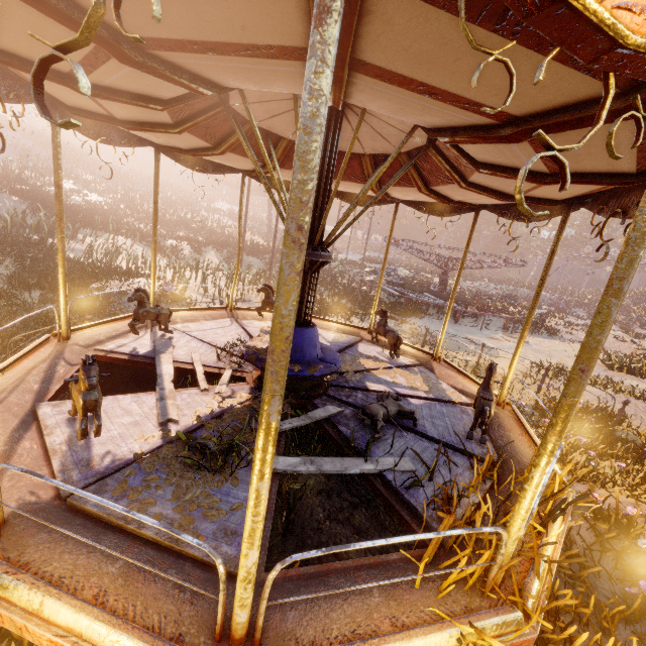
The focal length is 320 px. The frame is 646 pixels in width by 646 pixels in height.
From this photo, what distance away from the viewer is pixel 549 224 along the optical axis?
79.1m

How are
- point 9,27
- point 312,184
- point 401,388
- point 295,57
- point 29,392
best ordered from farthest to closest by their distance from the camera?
point 401,388, point 29,392, point 9,27, point 295,57, point 312,184

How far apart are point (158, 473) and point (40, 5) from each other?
11.4ft

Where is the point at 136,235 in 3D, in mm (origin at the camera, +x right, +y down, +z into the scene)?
(-12315, -5774, 21359)

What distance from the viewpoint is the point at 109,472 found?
9.99 ft

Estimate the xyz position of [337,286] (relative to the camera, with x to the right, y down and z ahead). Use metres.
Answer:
(1.17, -2.93, 25.72)

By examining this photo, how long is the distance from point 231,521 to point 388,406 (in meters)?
2.51

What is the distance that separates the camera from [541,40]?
151 cm

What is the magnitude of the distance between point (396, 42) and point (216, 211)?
48.4 metres

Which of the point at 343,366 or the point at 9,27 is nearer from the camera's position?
the point at 9,27

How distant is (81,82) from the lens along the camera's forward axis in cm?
118

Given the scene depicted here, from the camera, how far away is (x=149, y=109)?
377 cm

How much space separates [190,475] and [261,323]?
5.26 meters

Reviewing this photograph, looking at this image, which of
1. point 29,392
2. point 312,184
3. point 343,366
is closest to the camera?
point 312,184

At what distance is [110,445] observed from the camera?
337 centimetres

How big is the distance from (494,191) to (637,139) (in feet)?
11.8

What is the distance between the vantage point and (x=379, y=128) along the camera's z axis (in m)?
4.75

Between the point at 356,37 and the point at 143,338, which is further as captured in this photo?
the point at 143,338

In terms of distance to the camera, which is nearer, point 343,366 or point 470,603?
point 470,603

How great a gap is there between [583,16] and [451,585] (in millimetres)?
3105

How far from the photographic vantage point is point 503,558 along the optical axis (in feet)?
7.88

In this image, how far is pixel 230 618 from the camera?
6.64 feet

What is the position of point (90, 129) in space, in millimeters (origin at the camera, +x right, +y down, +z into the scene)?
(-3663, -3044, 5086)
